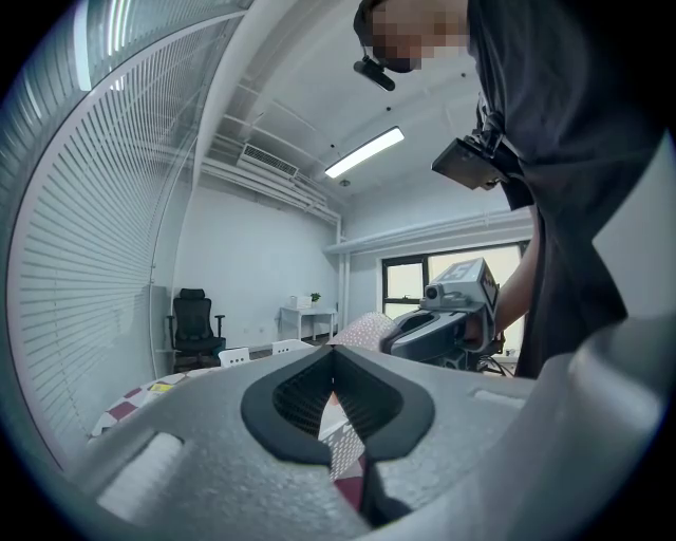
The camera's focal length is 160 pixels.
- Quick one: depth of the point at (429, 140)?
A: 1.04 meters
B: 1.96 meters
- B
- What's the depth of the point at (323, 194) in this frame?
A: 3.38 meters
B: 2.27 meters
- A
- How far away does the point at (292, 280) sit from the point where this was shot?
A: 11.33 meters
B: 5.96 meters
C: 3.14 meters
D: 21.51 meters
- C
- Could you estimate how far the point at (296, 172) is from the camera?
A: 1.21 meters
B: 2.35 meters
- B
